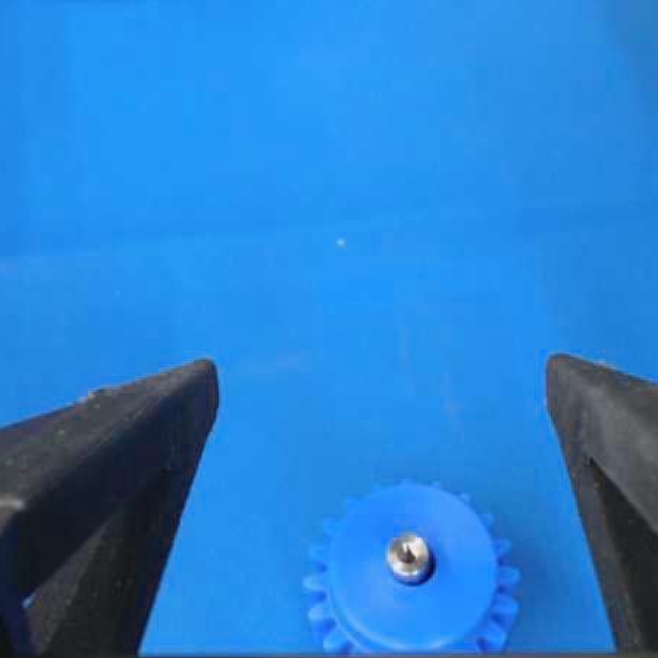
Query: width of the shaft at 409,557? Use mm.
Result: About 13 mm across.
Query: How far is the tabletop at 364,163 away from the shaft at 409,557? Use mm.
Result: It comes to 200 mm.
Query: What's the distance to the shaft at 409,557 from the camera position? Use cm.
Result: Approximately 27.0 cm.
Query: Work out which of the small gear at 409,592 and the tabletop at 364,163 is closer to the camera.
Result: The small gear, by the look of it.
